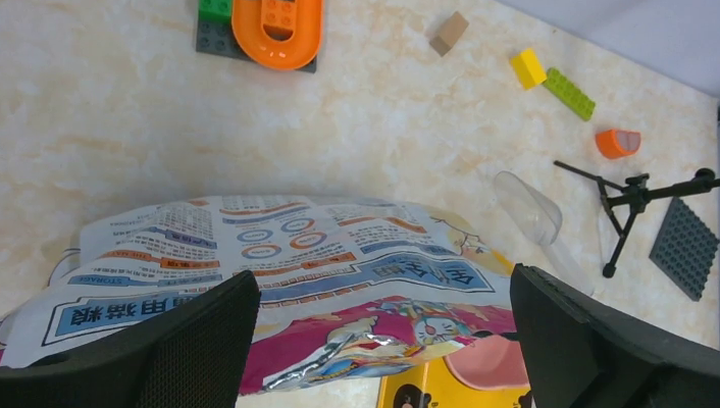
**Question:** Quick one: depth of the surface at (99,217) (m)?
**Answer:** 0.429 meters

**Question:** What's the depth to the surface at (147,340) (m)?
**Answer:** 0.087 meters

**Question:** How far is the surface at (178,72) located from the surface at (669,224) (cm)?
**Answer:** 75.6 centimeters

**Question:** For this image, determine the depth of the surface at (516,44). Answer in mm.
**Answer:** 636 millimeters

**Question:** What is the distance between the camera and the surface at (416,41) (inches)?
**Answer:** 22.7 inches

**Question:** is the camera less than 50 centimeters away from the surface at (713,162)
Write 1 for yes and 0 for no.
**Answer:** 0

